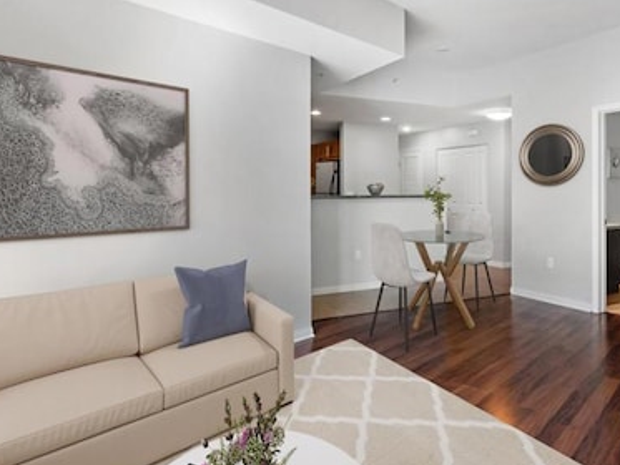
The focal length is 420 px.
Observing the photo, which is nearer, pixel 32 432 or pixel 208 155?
pixel 32 432

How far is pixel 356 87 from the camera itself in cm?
494

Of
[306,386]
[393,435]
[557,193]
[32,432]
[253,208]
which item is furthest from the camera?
[557,193]

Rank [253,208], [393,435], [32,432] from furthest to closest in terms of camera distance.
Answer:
[253,208], [393,435], [32,432]

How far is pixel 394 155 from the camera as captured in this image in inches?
290

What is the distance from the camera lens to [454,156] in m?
6.90

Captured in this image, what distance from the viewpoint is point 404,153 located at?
805cm

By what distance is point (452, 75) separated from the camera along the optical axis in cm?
516

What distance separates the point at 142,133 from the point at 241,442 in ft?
7.06

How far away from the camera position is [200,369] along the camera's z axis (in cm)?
221

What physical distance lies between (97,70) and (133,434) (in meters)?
1.95

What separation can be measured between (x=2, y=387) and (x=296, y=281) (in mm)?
1887

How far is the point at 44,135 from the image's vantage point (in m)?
2.46

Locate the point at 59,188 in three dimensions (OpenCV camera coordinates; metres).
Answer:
(-1.34, -0.26, 2.53)

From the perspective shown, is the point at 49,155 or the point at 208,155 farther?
the point at 208,155

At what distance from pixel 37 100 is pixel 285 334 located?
5.97 ft

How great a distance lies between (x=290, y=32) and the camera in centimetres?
291

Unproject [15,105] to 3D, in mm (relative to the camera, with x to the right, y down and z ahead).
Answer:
(-1485, -677, 2375)

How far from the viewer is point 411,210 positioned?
528 cm

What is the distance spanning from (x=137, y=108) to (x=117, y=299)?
1146 mm

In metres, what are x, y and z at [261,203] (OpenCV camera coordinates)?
(-0.34, -0.24, 3.31)

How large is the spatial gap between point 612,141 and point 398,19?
11.8 feet
